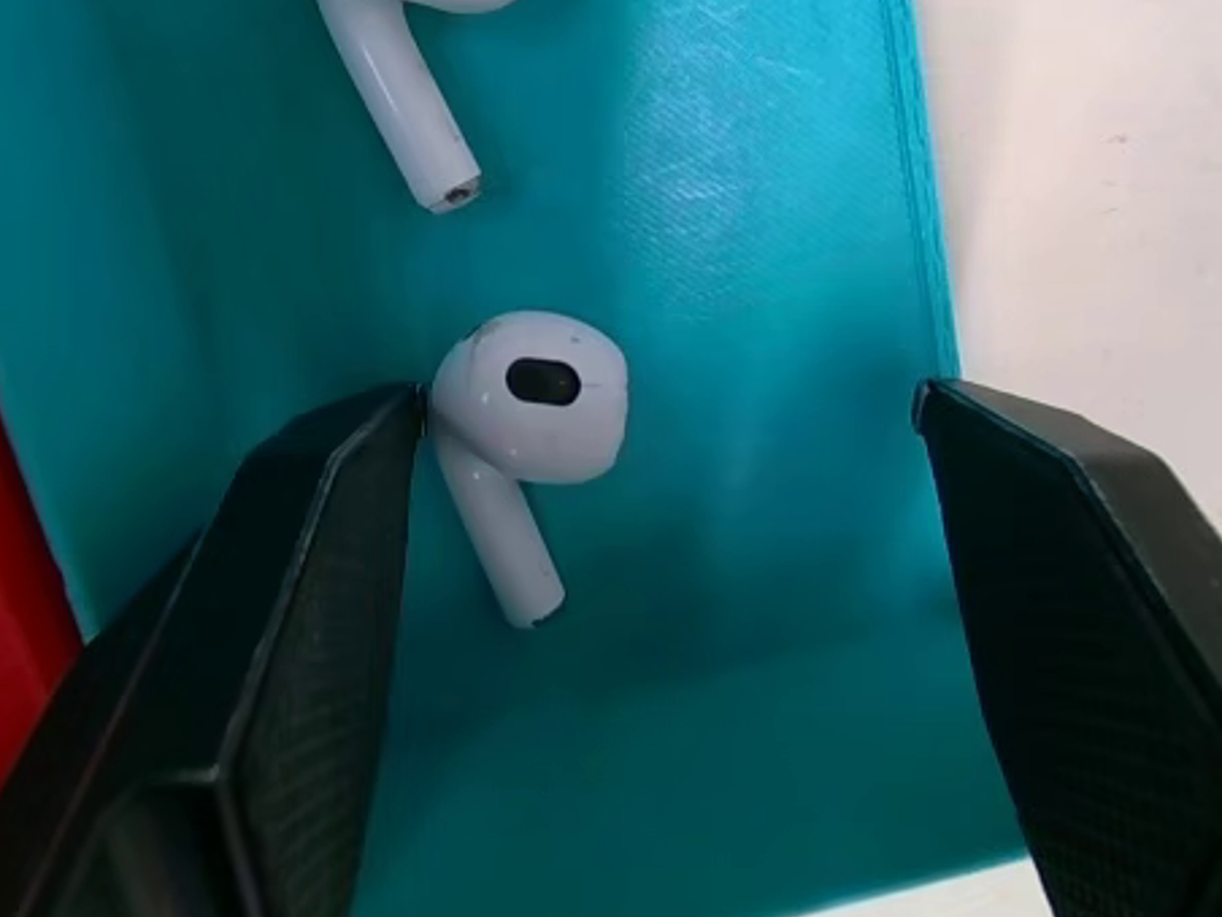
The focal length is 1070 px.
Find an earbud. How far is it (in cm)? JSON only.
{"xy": [531, 401], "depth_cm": 9.7}
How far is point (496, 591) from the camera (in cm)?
10.6
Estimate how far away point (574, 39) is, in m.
0.10
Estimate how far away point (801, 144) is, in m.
0.11
